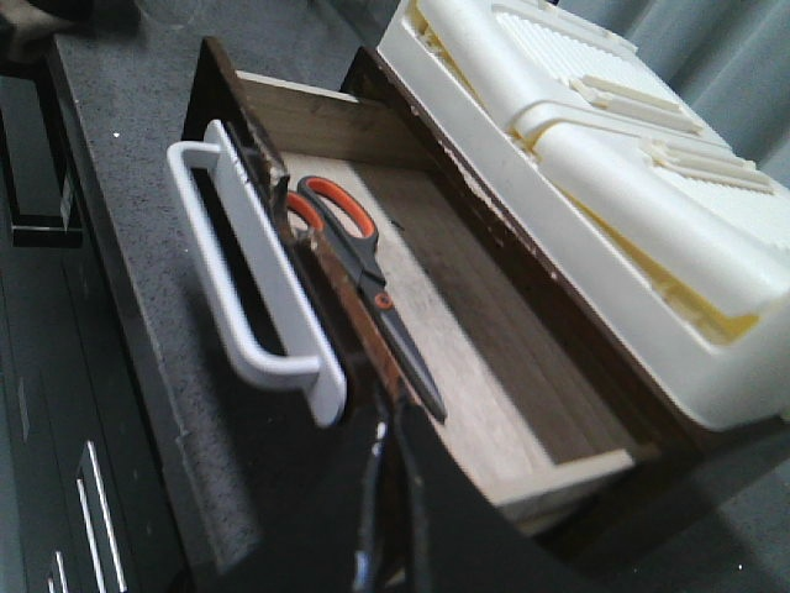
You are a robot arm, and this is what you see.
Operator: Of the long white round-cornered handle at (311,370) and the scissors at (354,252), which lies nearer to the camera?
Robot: The long white round-cornered handle.
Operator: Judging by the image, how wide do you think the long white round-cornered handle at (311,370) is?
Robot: 38 mm.
